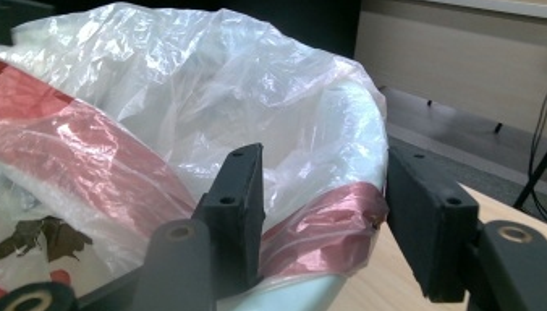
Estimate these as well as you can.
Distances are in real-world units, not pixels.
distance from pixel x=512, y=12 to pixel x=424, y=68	41 cm
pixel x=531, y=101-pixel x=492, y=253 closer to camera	pixel x=492, y=253
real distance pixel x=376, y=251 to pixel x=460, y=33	131 cm
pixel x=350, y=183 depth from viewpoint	10 cm
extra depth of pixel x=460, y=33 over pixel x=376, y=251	97 cm
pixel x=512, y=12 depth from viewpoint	120 cm
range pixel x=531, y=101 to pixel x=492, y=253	155 cm
